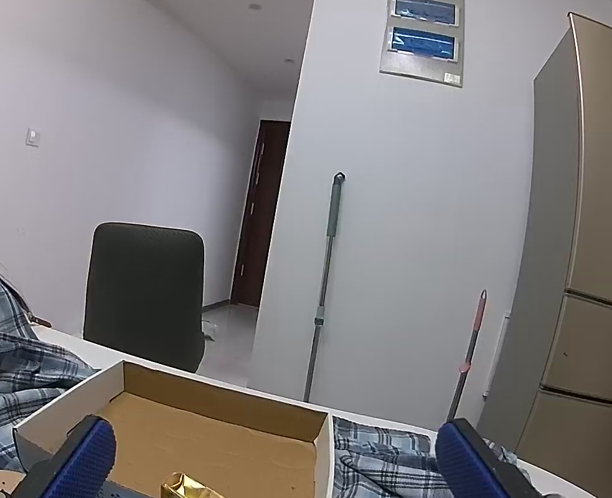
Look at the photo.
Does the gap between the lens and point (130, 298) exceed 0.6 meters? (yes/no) Yes.
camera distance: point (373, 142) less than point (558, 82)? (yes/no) No.
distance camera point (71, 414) Approx. 0.28 meters.
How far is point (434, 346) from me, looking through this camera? Approx. 1.34 meters.
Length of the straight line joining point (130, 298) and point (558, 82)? Approx. 1.52 meters.
